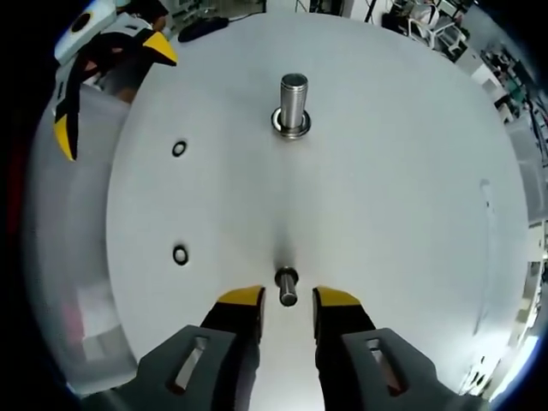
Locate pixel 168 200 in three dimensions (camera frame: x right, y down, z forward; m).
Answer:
(-0.113, -0.008, 0.159)

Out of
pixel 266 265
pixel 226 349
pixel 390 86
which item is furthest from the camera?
pixel 390 86

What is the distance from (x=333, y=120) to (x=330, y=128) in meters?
0.01

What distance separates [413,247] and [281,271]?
5.43 inches

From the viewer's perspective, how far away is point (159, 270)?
0.15 m

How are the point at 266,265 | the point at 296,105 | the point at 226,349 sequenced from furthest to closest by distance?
the point at 266,265
the point at 296,105
the point at 226,349

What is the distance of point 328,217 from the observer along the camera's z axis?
0.508 feet

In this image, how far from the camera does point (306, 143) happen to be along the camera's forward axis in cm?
16.6

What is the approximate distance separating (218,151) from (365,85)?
0.679 ft

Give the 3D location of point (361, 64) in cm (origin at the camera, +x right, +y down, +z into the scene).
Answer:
(12.5, -22.1, 19.2)

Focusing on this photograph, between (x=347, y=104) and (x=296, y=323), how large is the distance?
0.24 meters

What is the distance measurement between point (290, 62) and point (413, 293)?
321mm

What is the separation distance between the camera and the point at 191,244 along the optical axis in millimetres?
152

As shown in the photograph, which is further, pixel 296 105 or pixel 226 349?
pixel 296 105

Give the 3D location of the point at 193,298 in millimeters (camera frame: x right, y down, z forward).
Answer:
(-82, 85, 143)

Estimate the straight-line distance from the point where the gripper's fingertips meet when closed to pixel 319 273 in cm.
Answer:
3.7

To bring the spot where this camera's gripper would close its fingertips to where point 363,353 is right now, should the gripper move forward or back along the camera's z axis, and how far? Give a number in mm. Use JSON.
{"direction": "back", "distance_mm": 82}

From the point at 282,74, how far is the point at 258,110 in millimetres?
70

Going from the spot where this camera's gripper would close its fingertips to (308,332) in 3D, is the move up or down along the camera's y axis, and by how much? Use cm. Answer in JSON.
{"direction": "down", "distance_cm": 5.2}

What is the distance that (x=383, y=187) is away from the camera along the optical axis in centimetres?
15.9

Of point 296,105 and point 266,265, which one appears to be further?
point 266,265

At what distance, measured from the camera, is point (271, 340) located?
136 millimetres

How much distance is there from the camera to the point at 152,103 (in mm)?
184

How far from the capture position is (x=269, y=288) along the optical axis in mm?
145

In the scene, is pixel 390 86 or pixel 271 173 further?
pixel 390 86

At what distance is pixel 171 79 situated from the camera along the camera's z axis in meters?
0.19

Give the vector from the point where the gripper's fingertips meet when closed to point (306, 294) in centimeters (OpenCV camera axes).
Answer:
(1.9, 1.3, 1.8)
